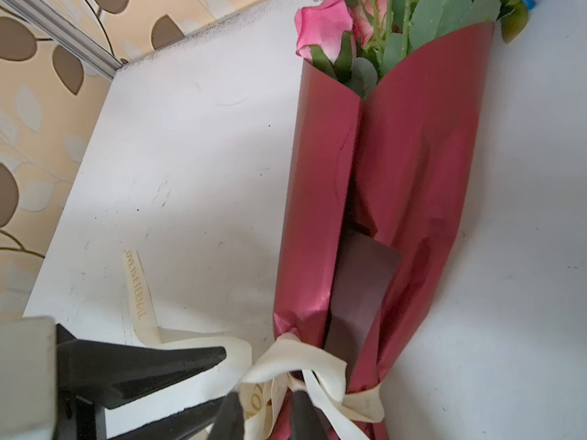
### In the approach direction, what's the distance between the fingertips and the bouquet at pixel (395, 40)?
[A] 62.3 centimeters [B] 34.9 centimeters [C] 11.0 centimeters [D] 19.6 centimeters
D

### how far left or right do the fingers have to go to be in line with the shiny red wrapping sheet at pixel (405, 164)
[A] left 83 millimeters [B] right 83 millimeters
B

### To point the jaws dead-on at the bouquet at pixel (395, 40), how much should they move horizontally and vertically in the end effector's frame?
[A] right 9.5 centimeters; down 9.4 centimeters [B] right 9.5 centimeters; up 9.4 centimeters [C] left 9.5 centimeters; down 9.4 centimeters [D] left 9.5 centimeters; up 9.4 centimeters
B

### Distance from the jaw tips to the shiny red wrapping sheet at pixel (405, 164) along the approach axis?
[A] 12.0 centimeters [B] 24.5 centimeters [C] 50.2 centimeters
A

